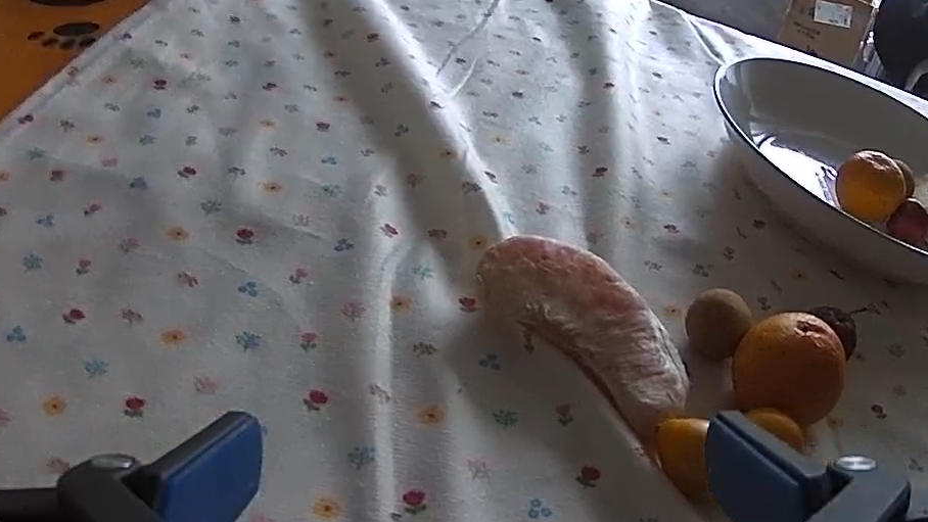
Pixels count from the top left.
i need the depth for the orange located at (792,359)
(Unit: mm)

The distance from the camera to the orange located at (792,359) is 242 millimetres.

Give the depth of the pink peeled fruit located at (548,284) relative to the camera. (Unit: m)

Measured from the camera, the pink peeled fruit located at (548,284) is 0.262 metres away.

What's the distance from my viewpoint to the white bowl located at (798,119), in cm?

The camera is separated from the white bowl located at (798,119) by 44.1 centimetres.

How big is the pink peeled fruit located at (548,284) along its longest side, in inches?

The estimate for the length of the pink peeled fruit located at (548,284) is 3.4 inches.

